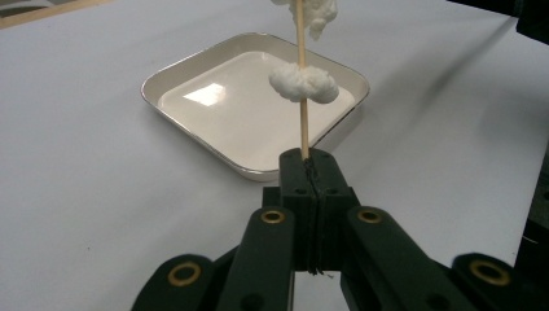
(1) When you look at this photo, can you tell me which of the two, the spot at pixel column 14, row 154 or the spot at pixel column 411, row 44, is positioned farther away from the camera that took it?
Solution: spot at pixel column 411, row 44
(2) The spot at pixel column 55, row 169 nearer to the lens than the spot at pixel column 459, row 74? (Y/N)
Solution: Y.
(3) I need the actual distance from the spot at pixel column 114, row 74 to the spot at pixel column 55, row 169, not the on-screen one. Measure in inches. Digits only.
Solution: 4.5
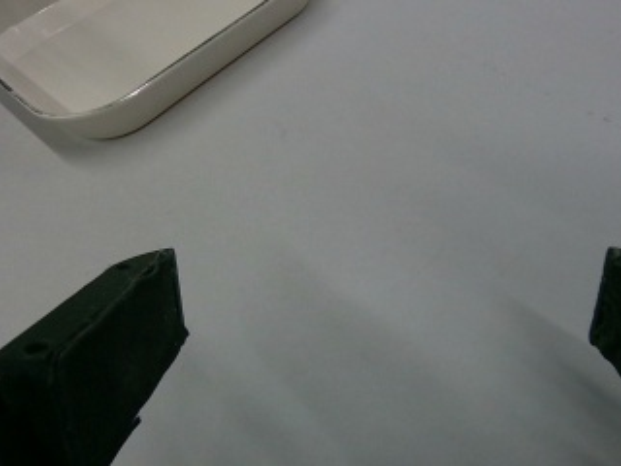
(4) When you look at this photo, can you tell me which of the two, the spot at pixel column 488, row 245 or the spot at pixel column 249, row 66, is positioned farther away from the camera that took it?
Solution: spot at pixel column 249, row 66
(5) The spot at pixel column 193, row 292 nearer to the lens than the spot at pixel column 371, row 140? (Y/N)
Solution: Y.
(6) I need the actual distance from the spot at pixel column 193, row 292 to the spot at pixel column 488, row 245, not the on-screen one. Measure in inches. Digits only.
Solution: 3.6
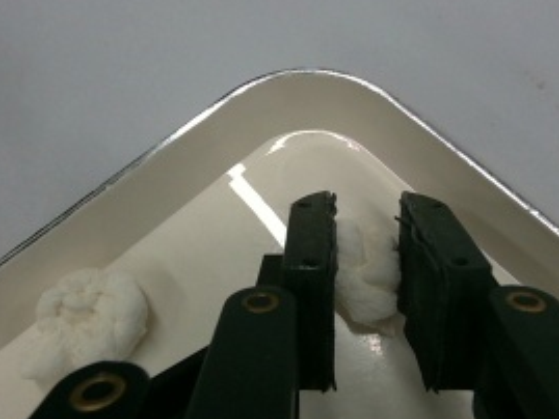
(7) When you look at this photo, can you tell me which of the two, the spot at pixel column 242, row 357 or the spot at pixel column 52, row 79, is positioned farther away from the camera that took it?
Solution: spot at pixel column 52, row 79
(8) The spot at pixel column 90, row 252 nearer to the lens than the spot at pixel column 321, row 339? (Y/N)
Solution: N.
(9) I need the actual distance from the spot at pixel column 306, row 409 to the spot at pixel column 478, row 202, not the on-screen one. Measure in inches. Digits only.
Solution: 2.4
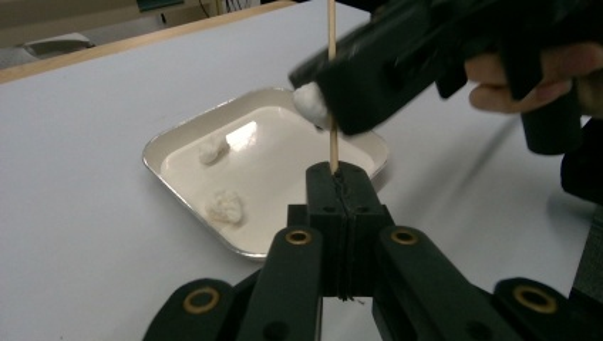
(10) When you look at this photo, can you tell me which of the two, the spot at pixel column 47, row 128 or the spot at pixel column 182, row 84, is positioned farther away from the camera that took it?
Solution: spot at pixel column 182, row 84
(11) The spot at pixel column 236, row 84 nearer to the lens than the spot at pixel column 54, row 166? (Y/N)
Solution: N.
(12) I need the actual distance from the spot at pixel column 47, row 128 to the spot at pixel column 168, row 273, not the on-screen one. Measure in inches. Digits only.
Solution: 8.0
